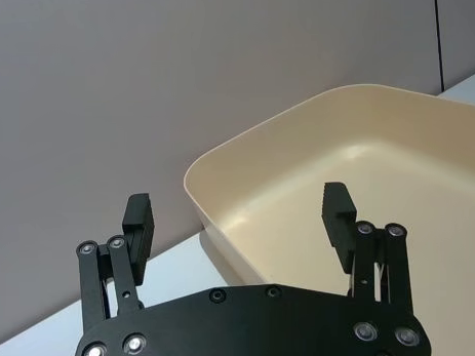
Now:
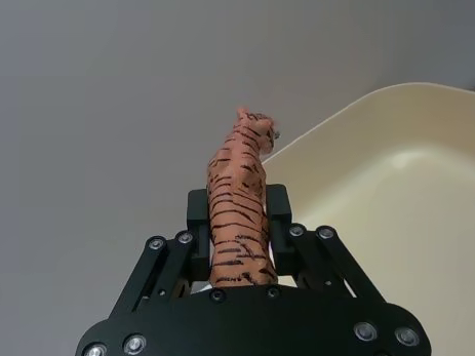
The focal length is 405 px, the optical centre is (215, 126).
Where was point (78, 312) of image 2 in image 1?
[52, 251]
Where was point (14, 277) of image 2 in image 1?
[1, 207]
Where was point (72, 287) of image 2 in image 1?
[49, 226]
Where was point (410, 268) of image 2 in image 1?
hidden
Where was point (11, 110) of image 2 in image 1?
[15, 59]
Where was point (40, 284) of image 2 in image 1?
[22, 218]
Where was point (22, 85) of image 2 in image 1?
[26, 40]
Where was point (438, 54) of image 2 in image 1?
[388, 65]
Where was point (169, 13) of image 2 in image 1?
out of view
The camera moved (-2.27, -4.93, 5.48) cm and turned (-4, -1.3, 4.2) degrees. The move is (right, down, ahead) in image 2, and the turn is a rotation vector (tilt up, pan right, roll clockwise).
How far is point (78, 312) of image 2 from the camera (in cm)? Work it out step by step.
In image 1: (52, 251)
Lens distortion: small
Corrected for the turn = (52, 251) rotated by (4, 1.3, -4.2) degrees = (74, 231)
Disparity in y = 231 − 312 = -81 px
Pixels from centre = 231 − 126 = 105 px
Depth = (focal length × move down − pixels from centre × move ahead) ÷ disparity = (405 × (-4.93) − 105 × 5.48) ÷ (-81) = (-1996.65 − 575.4) ÷ (-81) = -2572.05 ÷ (-81) = 31.8 cm
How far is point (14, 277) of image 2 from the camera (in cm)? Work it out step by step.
In image 1: (1, 207)
Lens distortion: small
Corrected for the turn = (1, 207) rotated by (4, 1.3, -4.2) degrees = (21, 192)
Disparity in y = 192 − 277 = -85 px
Pixels from centre = 192 − 126 = 66 px
Depth = (focal length × move down − pixels from centre × move ahead) ÷ disparity = (405 × (-4.93) − 66 × 5.48) ÷ (-85) = (-1996.65 − 361.68) ÷ (-85) = -2358.33 ÷ (-85) = 27.7 cm
